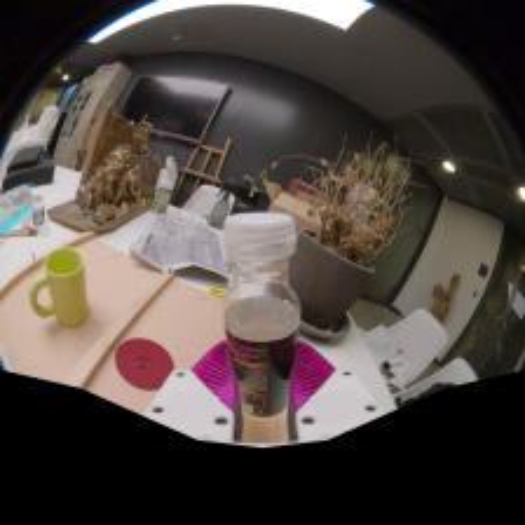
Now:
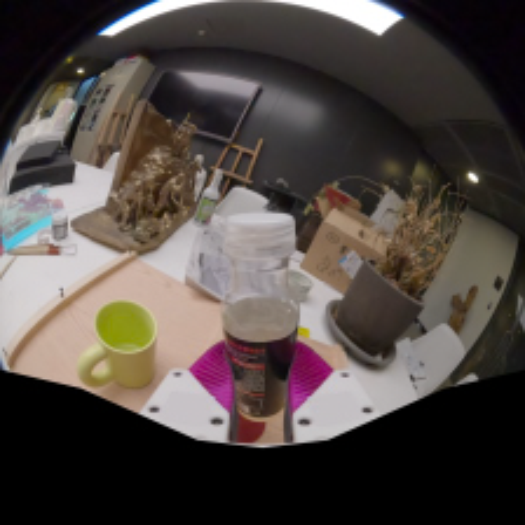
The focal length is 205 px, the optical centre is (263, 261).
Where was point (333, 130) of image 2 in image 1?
[301, 126]
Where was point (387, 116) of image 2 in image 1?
[357, 110]
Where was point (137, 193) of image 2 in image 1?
[97, 183]
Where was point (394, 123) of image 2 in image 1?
[364, 117]
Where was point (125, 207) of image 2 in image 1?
[88, 195]
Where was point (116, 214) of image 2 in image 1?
[82, 203]
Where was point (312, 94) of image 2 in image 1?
[281, 93]
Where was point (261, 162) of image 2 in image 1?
[229, 161]
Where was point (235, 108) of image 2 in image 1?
[205, 110]
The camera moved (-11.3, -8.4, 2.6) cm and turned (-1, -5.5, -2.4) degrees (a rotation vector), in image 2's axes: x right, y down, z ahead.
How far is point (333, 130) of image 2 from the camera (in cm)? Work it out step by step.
Match in image 1: (301, 126)
Lens distortion: too large to triangulate
Estimated depth ≈ 196.4 cm
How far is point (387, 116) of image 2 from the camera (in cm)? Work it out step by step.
Match in image 1: (357, 110)
Lens distortion: too large to triangulate
Estimated depth ≈ 177.5 cm
